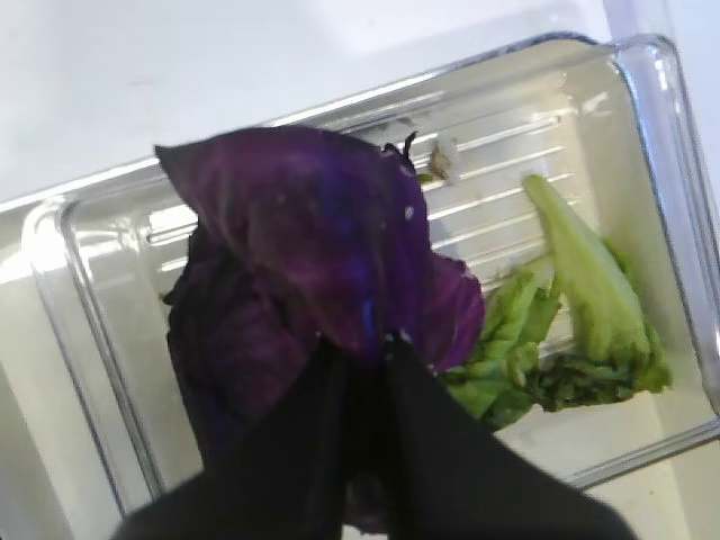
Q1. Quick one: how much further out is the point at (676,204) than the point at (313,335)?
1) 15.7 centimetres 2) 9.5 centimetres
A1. 2

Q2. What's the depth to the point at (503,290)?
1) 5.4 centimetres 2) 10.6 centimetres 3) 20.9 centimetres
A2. 3

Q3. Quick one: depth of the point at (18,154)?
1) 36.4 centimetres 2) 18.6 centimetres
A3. 2

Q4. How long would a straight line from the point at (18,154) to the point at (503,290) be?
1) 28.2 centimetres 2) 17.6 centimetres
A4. 2

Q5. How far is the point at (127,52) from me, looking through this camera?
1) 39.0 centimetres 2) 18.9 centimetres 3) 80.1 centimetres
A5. 2

